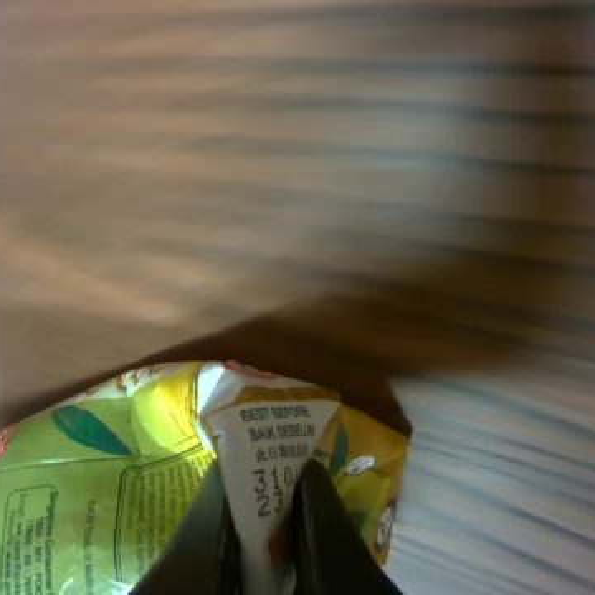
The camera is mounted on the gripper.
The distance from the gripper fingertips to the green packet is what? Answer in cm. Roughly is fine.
approximately 5 cm
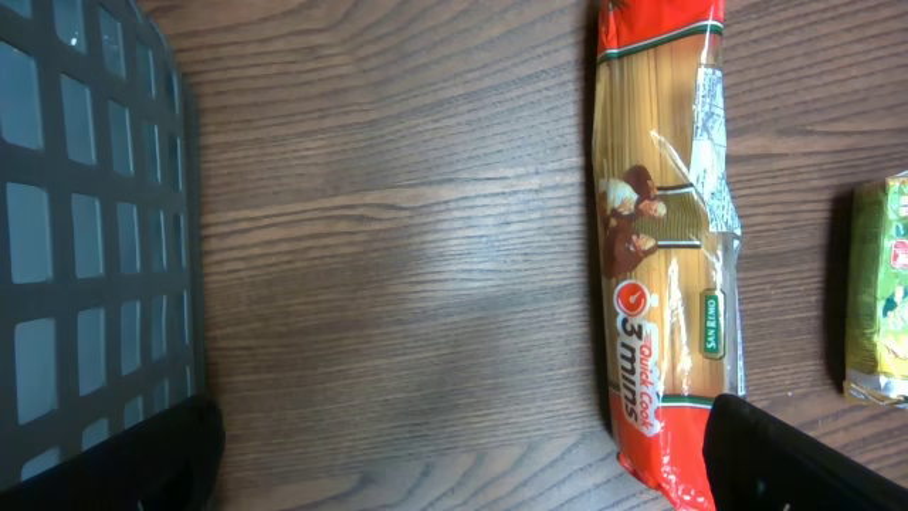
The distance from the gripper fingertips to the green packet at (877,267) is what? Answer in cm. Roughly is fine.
approximately 28 cm
